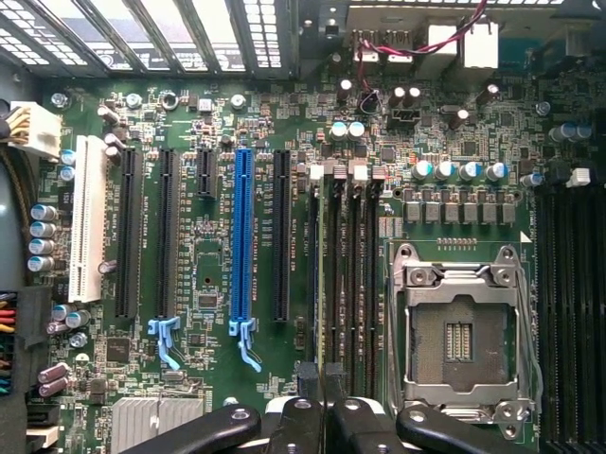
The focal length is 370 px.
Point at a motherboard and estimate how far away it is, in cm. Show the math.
Pixel: (251, 231)
Opposite edges: (31, 265), (535, 259)
Apparent span = √((535 - 31)² + (265 - 259)²) = 504 px
Physical span ≈ 27.1 cm
Distance from the camera = focal length · physical span / apparent span = 370 · 27.1 / 504 = 19.9 cm
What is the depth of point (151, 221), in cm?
20.4
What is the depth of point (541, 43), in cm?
20.0
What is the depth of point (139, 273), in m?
0.202
